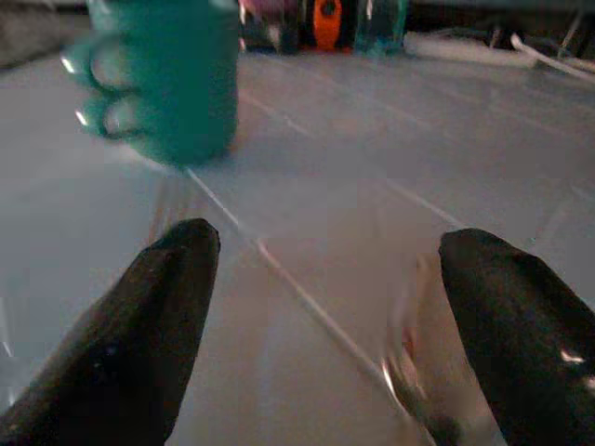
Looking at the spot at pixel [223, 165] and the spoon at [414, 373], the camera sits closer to the spoon at [414, 373].
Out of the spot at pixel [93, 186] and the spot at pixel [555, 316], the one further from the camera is the spot at pixel [93, 186].
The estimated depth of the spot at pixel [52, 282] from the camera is 15.4 cm.
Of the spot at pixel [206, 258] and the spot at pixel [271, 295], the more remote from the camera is the spot at pixel [271, 295].
